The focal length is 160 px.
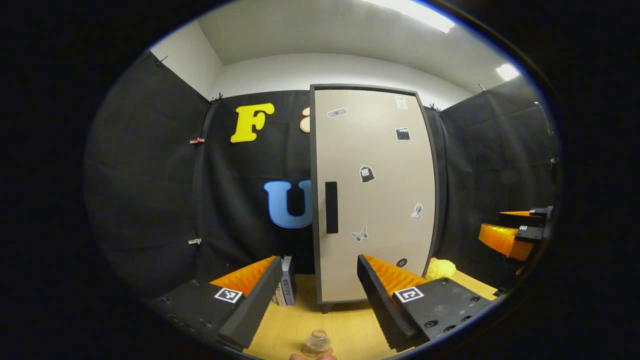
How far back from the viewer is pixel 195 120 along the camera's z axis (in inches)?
30.21

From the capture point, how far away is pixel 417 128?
42.0 cm

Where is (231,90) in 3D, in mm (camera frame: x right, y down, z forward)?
(-723, -843, 958)

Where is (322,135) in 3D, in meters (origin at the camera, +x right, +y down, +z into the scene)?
(0.007, -0.147, 0.430)

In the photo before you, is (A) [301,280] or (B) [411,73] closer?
(A) [301,280]

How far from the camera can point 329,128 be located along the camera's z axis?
16.97 inches

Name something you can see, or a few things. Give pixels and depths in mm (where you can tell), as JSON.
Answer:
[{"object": "small clear bottle", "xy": [317, 344]}, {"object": "tall beige cabinet", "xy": [375, 200], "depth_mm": 411}]

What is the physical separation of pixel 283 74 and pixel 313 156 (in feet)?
3.54

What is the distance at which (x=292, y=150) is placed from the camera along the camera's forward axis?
2.972 feet

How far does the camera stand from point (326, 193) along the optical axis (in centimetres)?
41.6

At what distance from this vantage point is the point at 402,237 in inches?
15.86

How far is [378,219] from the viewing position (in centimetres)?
40.8

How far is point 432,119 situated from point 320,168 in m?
1.18

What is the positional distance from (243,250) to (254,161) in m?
0.63

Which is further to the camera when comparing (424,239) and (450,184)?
(450,184)

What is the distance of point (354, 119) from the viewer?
16.95 inches

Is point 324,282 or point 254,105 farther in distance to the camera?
point 254,105

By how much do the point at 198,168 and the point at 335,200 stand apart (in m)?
0.91
